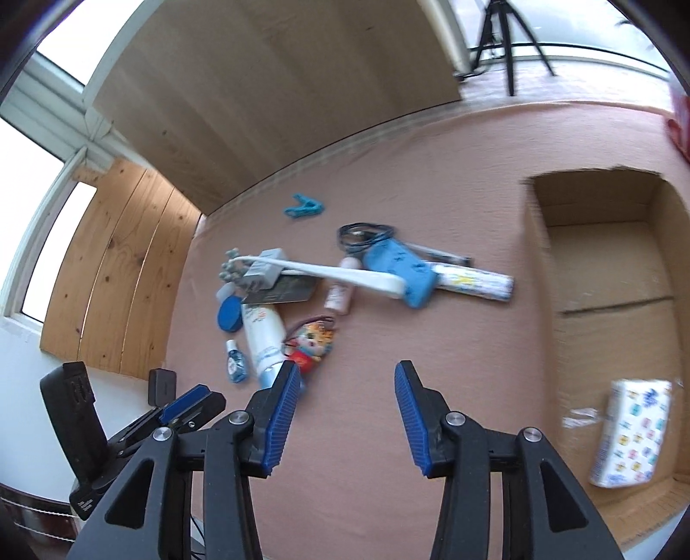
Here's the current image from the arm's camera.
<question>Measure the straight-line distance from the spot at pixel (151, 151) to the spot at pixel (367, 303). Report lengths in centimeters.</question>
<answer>51.0 centimeters or so.</answer>
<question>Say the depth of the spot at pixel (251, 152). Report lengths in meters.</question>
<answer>About 0.390 meters from the camera.</answer>
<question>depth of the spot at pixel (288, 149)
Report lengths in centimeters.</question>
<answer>I'd estimate 38.9 centimeters.</answer>
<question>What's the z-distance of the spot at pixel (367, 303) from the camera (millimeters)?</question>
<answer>Approximately 249 millimeters.</answer>
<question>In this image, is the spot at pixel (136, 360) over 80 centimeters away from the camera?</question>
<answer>No</answer>
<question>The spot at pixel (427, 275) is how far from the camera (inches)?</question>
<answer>Close to 8.3 inches.</answer>
